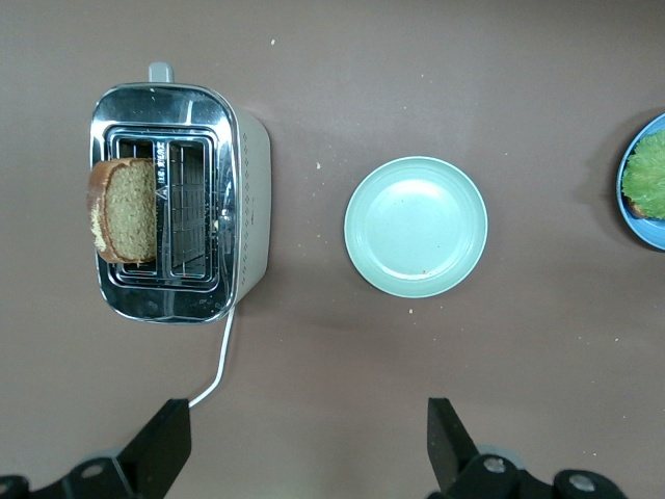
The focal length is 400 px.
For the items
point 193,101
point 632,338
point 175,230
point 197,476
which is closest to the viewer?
point 193,101

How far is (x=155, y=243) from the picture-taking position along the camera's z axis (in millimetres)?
441

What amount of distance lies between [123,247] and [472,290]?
0.463 meters

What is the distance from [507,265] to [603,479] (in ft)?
1.735

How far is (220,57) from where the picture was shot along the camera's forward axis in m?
0.554

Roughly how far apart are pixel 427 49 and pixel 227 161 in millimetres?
330

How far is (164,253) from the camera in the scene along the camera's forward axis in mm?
417

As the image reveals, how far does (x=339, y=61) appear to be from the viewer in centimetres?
54.9

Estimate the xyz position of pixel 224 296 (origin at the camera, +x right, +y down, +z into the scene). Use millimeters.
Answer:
(-117, 45, 426)

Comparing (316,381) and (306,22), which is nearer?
(306,22)

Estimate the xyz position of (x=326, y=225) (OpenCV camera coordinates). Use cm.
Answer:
(-1.3, -4.2, 58.8)

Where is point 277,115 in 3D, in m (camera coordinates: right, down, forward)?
(-0.081, -0.194, 0.564)

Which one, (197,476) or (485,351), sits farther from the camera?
(197,476)

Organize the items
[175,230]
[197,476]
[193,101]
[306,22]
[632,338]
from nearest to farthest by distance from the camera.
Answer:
[193,101] → [175,230] → [306,22] → [632,338] → [197,476]

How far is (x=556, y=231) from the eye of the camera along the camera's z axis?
57.7 centimetres

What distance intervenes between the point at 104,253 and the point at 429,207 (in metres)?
0.406

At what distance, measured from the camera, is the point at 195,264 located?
17.03 inches

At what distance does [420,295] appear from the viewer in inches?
22.84

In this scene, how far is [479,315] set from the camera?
603 millimetres

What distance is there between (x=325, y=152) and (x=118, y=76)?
0.311 m

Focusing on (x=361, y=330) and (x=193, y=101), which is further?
(x=361, y=330)

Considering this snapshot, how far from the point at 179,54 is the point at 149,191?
0.248 metres

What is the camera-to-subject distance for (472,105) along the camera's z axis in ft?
1.811
